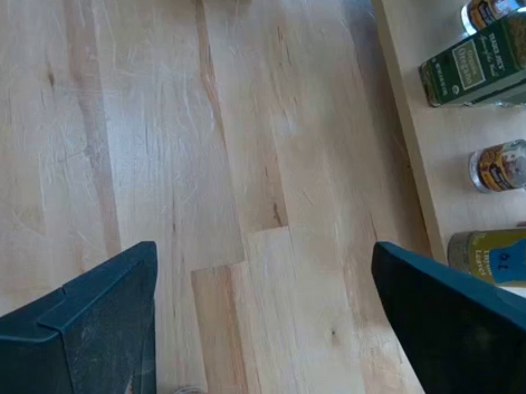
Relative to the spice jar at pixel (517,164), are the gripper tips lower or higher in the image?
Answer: lower
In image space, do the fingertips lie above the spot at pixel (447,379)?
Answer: yes
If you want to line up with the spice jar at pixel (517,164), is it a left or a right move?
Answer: right
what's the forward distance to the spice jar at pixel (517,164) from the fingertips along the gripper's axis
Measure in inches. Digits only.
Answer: 7
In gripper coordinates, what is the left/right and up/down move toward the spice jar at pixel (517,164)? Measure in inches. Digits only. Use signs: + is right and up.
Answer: [9, -1]
